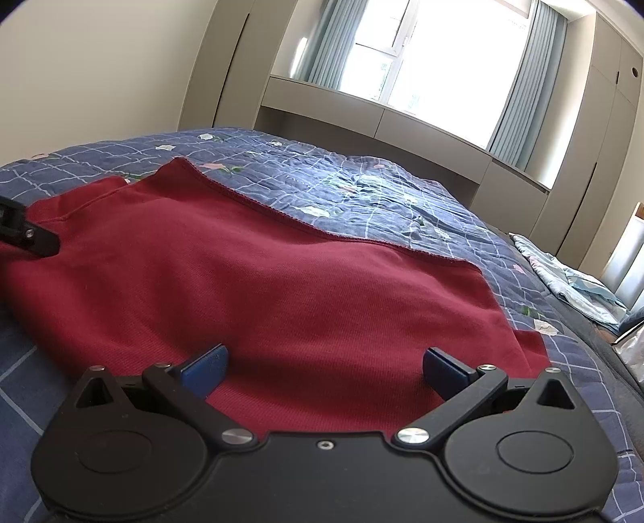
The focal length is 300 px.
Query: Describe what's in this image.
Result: A robot gripper is positioned over a red cloth item spread on a bed with blue patterned bedding, with a curtained window and built-in cabinets behind it.
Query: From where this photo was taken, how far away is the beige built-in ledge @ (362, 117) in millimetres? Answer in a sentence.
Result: The camera is 1493mm from the beige built-in ledge @ (362, 117).
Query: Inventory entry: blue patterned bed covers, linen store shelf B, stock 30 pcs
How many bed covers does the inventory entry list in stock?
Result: The entry lists 30 pcs in stock.
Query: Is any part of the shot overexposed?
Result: Yes, the window is blown out to white by the daylight.
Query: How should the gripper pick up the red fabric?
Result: Pinch an edge gently and lift slowly.
